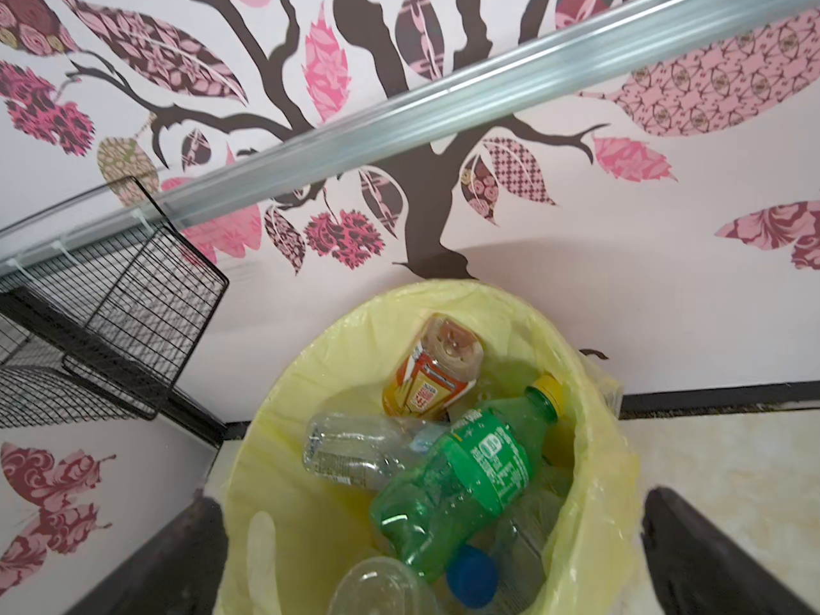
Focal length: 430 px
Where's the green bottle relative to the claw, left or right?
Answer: Right.
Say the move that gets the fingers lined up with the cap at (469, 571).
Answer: Right by 2.6 cm, down by 20.2 cm.
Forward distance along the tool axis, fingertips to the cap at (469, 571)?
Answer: 10.5 cm.
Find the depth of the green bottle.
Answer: 27.2 cm.
